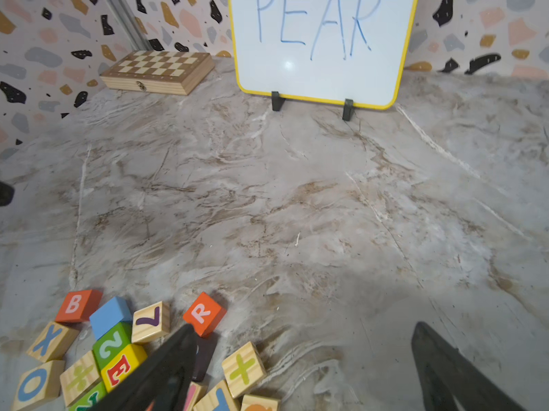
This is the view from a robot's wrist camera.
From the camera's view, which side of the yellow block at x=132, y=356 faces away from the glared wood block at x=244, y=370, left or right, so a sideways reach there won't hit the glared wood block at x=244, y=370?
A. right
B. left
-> B
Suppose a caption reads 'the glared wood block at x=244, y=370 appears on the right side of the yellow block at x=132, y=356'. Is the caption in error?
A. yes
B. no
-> B
